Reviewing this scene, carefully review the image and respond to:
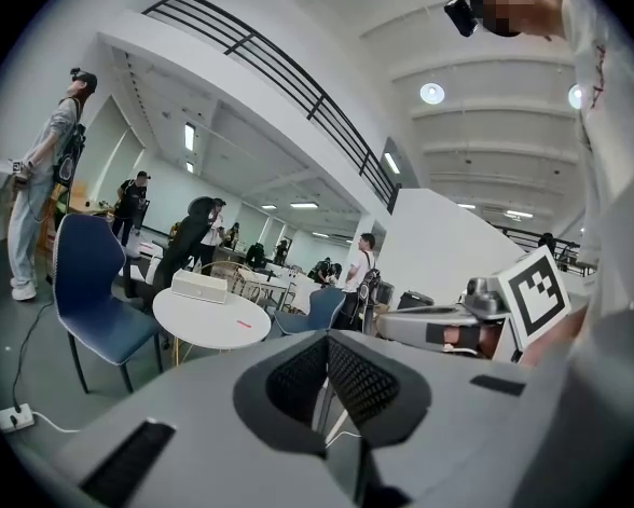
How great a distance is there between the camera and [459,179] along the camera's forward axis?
193.78 inches

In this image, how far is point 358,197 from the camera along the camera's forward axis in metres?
2.999

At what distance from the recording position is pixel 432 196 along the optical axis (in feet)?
11.459

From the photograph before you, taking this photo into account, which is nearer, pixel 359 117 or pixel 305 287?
pixel 305 287

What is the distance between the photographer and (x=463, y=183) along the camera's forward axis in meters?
5.004

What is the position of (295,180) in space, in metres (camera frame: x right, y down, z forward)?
(-0.462, -1.574, 3.305)

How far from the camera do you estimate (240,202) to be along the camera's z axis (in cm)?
571.9

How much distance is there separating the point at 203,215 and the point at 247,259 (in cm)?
476.0

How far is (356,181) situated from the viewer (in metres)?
2.856

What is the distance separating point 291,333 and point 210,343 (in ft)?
2.761

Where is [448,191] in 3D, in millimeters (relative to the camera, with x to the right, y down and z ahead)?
(6056, -2916, 5957)

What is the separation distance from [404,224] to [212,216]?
4064 mm

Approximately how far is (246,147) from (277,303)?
3100 millimetres

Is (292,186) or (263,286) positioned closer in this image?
(263,286)

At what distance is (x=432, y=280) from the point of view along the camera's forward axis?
3.057 metres

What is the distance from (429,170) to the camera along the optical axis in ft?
18.094

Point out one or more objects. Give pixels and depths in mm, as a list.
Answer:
- knife [243,324]: 609 mm

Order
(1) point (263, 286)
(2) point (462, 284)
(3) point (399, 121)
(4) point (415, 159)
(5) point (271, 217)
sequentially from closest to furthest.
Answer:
1. (1) point (263, 286)
2. (2) point (462, 284)
3. (3) point (399, 121)
4. (4) point (415, 159)
5. (5) point (271, 217)
